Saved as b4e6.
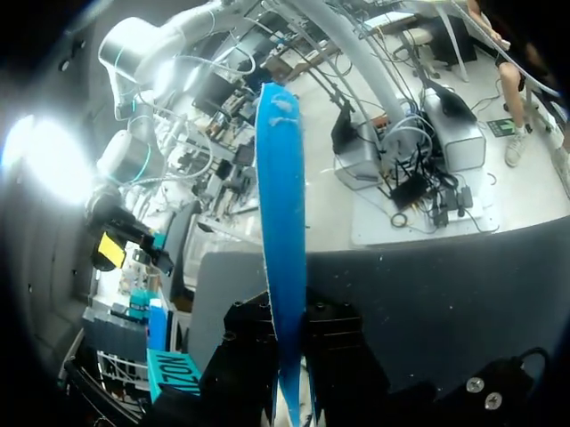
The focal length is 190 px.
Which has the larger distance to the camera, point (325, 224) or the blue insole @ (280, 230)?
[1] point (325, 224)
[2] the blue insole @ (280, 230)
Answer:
[1] point (325, 224)
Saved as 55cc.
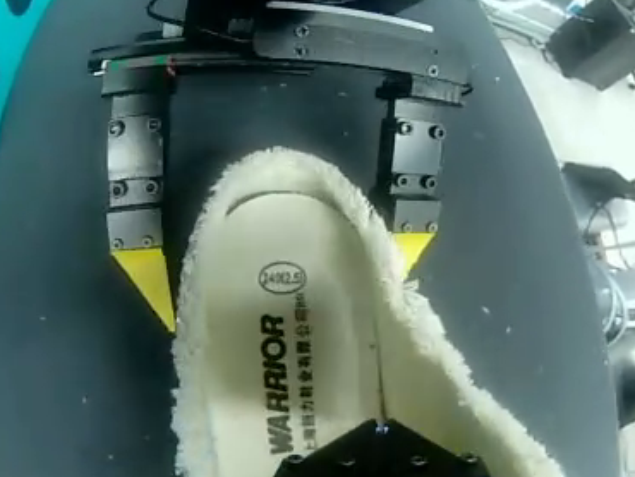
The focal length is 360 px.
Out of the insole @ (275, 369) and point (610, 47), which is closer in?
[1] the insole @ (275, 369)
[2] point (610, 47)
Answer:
[1] the insole @ (275, 369)
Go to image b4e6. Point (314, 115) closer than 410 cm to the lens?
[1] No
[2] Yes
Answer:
[2] Yes
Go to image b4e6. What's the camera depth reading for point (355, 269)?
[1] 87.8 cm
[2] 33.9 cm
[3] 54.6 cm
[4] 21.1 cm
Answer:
[4] 21.1 cm
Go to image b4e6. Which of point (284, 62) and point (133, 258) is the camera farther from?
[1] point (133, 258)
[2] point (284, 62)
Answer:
[1] point (133, 258)
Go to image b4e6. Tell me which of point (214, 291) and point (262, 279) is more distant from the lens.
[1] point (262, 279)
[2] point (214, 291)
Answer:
[2] point (214, 291)
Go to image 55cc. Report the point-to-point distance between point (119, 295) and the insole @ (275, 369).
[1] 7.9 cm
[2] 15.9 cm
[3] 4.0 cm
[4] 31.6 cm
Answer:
[1] 7.9 cm
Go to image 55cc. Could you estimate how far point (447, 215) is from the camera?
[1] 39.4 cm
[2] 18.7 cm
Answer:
[2] 18.7 cm
